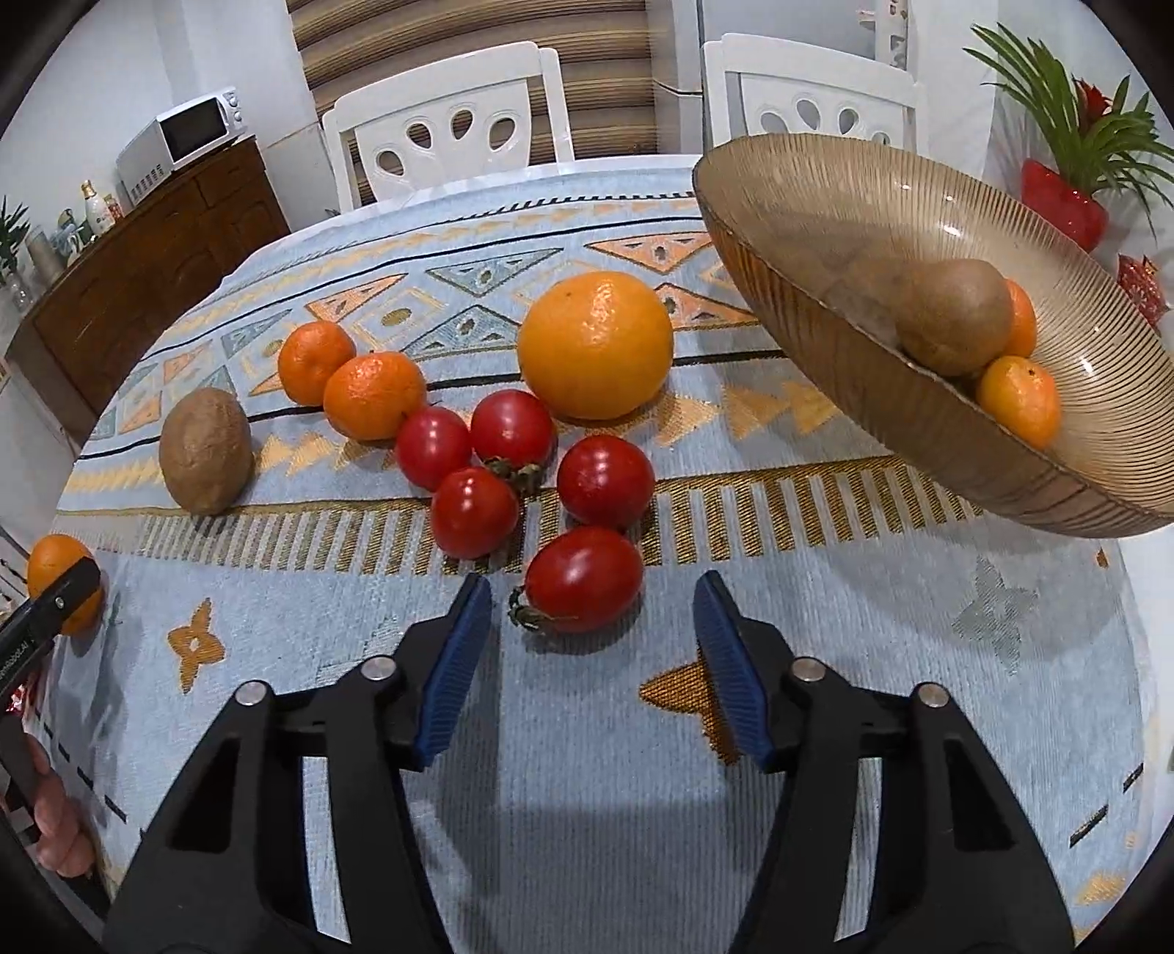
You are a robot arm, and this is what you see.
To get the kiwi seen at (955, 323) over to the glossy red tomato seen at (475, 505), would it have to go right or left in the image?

left

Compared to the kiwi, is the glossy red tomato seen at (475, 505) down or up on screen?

down

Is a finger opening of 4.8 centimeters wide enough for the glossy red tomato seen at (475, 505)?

yes

